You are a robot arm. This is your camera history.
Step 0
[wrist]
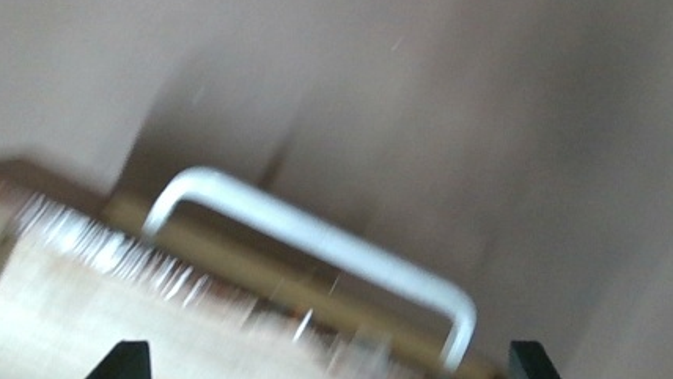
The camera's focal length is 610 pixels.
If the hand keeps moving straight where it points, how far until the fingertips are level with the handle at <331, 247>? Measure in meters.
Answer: Around 0.154 meters
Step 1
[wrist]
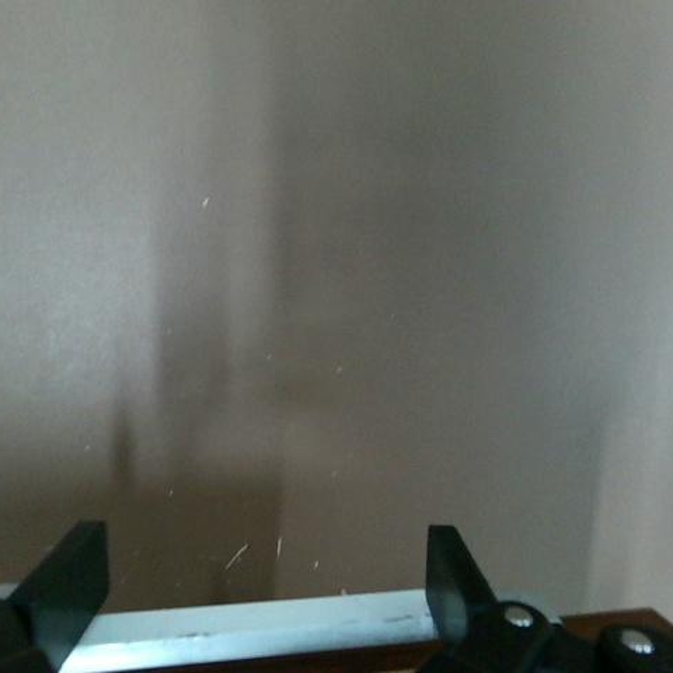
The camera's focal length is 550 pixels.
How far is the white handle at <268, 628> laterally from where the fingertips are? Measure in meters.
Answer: 0.002 meters to the right
